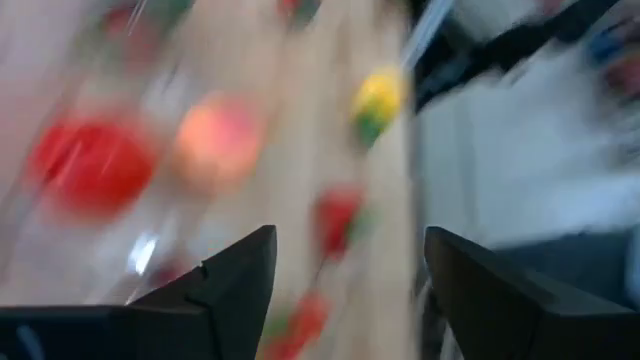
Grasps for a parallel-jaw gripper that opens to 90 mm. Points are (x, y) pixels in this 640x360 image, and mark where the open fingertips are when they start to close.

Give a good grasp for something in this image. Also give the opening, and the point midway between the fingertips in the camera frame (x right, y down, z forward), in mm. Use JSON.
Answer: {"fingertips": [[353, 69], [386, 144]], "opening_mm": 88, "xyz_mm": [51, -82, 347]}

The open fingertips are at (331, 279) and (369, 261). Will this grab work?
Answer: No

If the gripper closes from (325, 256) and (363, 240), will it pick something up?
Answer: No

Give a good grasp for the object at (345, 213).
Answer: [[321, 177], [355, 264]]

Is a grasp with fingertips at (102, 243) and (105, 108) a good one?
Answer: Yes

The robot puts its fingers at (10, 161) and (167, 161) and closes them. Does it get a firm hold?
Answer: Yes

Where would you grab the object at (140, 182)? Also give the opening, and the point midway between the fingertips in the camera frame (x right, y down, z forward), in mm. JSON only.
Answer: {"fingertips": [[9, 156], [169, 185]], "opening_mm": 72, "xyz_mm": [-121, -6, 173]}

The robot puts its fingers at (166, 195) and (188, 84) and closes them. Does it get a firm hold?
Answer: No

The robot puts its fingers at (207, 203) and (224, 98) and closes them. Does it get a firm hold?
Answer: Yes

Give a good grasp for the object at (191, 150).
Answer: [[172, 108], [252, 185]]

